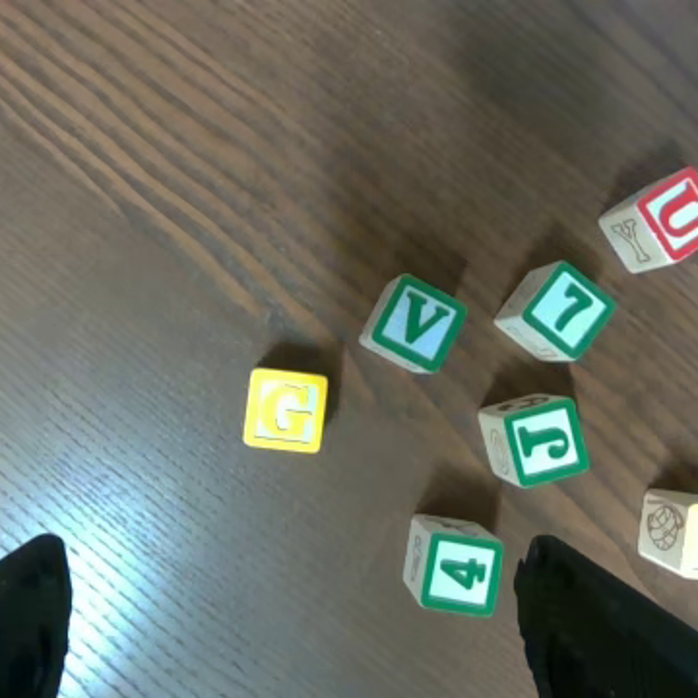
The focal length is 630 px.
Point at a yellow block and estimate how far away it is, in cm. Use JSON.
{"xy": [287, 396], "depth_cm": 24.5}
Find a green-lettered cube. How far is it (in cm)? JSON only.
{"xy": [454, 553], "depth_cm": 24.7}
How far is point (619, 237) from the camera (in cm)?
27.5
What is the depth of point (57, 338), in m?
0.272
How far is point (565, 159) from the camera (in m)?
0.285
